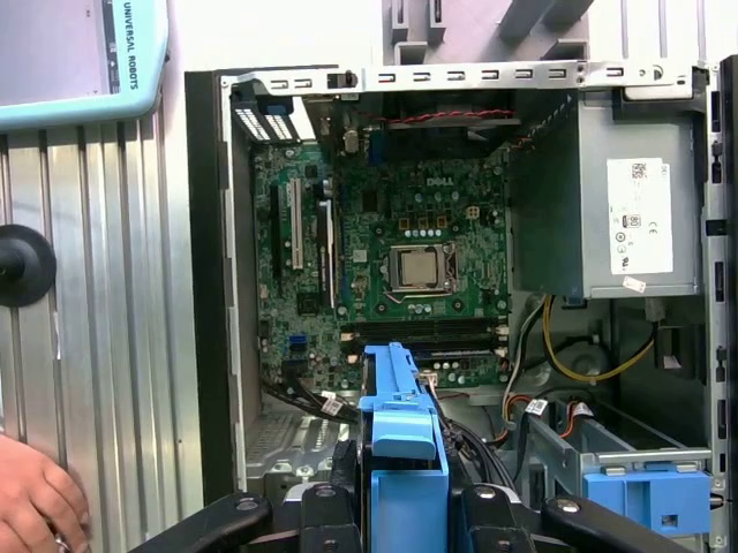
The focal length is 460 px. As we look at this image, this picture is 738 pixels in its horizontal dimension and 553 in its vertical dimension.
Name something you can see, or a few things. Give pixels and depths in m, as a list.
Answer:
- motherboard [392,255]: 0.440 m
- blue latch [646,489]: 0.299 m

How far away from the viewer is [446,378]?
0.445 m

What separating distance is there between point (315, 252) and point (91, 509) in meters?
0.352

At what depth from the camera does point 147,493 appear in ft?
1.523

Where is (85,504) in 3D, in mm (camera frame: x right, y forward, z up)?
(-288, 459, -226)

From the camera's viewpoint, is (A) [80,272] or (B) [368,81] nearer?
(B) [368,81]

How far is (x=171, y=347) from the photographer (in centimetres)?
46.1

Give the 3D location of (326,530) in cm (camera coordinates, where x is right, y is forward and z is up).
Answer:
(-0.9, 9.2, -5.1)

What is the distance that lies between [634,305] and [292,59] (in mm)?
407

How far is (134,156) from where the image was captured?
0.457m

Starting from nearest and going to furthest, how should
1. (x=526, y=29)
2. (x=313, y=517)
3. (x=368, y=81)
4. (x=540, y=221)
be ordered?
1. (x=313, y=517)
2. (x=368, y=81)
3. (x=540, y=221)
4. (x=526, y=29)

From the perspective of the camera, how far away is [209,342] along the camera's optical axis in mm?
290

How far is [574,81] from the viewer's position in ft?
0.955

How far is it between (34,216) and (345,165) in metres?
0.321

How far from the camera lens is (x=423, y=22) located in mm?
446

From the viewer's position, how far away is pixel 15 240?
449mm

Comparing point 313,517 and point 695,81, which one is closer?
point 313,517

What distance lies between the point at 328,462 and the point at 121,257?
0.997 ft
